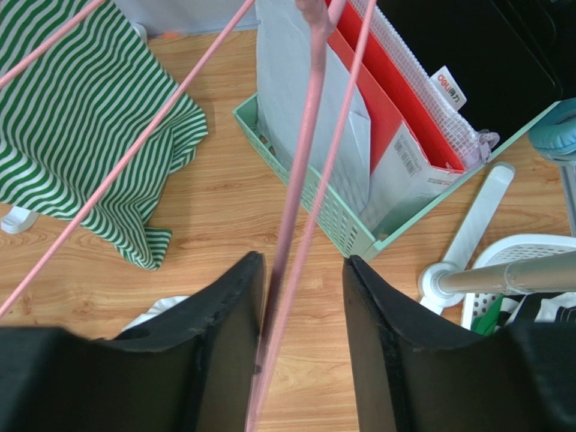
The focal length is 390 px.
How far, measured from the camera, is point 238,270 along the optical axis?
0.401ft

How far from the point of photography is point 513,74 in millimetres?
254

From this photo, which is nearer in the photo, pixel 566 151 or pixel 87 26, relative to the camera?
pixel 566 151

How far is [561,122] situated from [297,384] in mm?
435

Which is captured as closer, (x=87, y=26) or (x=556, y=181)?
(x=87, y=26)

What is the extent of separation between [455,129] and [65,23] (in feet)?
1.322

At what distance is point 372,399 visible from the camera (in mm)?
82

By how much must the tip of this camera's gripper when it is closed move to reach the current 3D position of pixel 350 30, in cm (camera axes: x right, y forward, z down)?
(3.7, 10.8, -14.1)

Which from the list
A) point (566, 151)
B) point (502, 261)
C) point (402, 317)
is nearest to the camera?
point (402, 317)

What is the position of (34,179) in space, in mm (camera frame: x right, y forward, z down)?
(-230, 357, -34)

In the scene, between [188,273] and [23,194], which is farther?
[188,273]

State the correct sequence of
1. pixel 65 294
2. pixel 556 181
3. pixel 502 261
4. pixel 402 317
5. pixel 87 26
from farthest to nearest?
1. pixel 65 294
2. pixel 556 181
3. pixel 502 261
4. pixel 87 26
5. pixel 402 317

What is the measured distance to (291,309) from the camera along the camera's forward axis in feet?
1.746

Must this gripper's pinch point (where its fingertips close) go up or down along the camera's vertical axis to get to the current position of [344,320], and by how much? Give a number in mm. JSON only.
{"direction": "down", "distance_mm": 125}

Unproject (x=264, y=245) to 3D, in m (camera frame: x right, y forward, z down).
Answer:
(-0.032, 0.554, 0.042)

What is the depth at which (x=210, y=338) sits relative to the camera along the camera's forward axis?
0.073 metres

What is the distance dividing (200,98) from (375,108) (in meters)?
0.419

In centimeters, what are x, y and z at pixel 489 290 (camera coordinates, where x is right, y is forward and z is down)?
(16.7, 31.3, 6.2)

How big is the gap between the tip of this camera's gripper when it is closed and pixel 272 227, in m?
0.410

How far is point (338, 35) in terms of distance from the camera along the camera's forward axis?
0.257m

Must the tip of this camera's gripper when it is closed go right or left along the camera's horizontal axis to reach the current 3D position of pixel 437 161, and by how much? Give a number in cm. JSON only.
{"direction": "right", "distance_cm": 8.9}

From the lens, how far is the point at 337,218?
1.103ft

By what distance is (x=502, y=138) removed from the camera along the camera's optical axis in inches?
11.23

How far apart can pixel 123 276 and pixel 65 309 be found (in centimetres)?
9.7

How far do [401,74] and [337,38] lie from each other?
0.051 metres

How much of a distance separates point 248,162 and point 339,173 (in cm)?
24.3

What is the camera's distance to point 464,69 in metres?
0.286
